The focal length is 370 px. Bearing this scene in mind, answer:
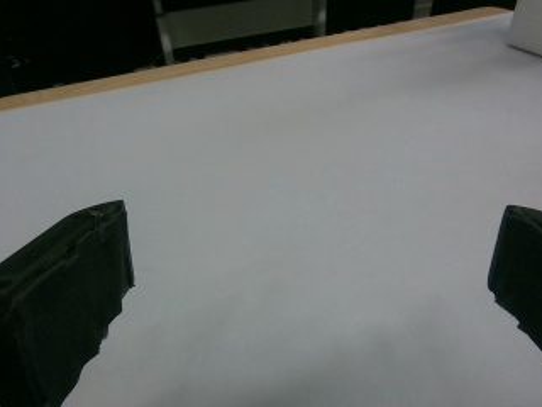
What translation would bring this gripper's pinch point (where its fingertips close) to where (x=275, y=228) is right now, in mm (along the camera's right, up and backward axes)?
(-9, -7, -106)

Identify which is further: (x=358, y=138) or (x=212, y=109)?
(x=212, y=109)

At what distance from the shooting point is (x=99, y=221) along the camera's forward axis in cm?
7.8

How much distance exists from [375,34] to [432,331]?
496 mm

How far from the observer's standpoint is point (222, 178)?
259 millimetres

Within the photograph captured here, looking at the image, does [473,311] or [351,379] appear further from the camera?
[473,311]

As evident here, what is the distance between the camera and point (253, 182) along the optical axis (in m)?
0.25

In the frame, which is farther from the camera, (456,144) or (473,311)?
(456,144)

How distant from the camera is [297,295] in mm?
182

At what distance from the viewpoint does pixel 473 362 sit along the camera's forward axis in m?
0.15

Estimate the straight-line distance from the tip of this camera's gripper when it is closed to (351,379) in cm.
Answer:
7.8

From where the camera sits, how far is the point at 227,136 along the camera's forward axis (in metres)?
0.30

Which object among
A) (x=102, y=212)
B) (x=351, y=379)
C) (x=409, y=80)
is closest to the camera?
(x=102, y=212)

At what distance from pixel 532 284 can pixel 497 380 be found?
3.71 inches

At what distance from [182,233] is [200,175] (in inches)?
2.27

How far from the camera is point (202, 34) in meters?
1.65

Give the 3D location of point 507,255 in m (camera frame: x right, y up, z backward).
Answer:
(0.055, -0.012, -0.085)

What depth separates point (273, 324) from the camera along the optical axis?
0.17 meters

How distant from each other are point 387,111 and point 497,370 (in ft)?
0.76

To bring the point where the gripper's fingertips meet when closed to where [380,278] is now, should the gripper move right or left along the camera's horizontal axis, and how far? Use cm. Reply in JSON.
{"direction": "right", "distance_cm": 4.5}

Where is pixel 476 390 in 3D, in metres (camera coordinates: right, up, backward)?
(0.082, -0.075, -0.144)

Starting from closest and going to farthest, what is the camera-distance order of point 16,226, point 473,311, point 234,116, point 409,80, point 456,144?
point 473,311, point 16,226, point 456,144, point 234,116, point 409,80

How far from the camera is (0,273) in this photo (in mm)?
60

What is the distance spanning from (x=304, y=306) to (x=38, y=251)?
0.13 metres

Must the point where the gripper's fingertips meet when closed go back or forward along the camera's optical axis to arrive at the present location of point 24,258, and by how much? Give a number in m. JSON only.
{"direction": "back", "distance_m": 0.049}

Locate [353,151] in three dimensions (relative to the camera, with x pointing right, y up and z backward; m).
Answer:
(0.062, 0.039, -0.277)

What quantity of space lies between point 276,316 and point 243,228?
6.3 cm
